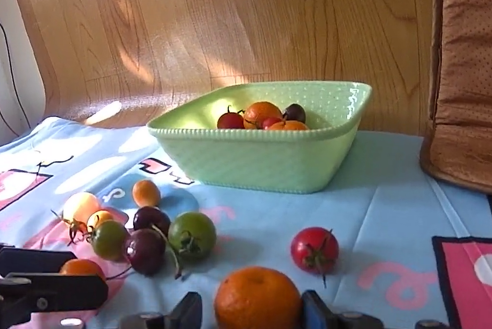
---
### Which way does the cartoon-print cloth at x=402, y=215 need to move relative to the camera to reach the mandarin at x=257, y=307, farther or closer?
Closer.

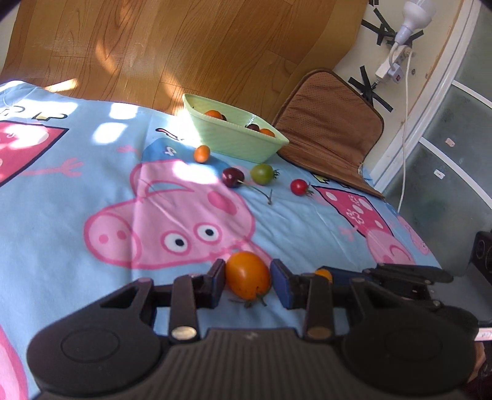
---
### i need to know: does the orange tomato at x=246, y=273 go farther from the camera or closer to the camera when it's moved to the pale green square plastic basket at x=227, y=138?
Farther.

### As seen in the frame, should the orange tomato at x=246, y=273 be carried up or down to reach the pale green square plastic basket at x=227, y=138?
Up.

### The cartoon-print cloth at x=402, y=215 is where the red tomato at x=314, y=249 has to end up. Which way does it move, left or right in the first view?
Right.

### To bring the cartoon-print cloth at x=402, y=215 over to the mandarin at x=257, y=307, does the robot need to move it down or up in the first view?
Down.

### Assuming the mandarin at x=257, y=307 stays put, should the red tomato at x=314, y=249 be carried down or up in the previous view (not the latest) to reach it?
Down.

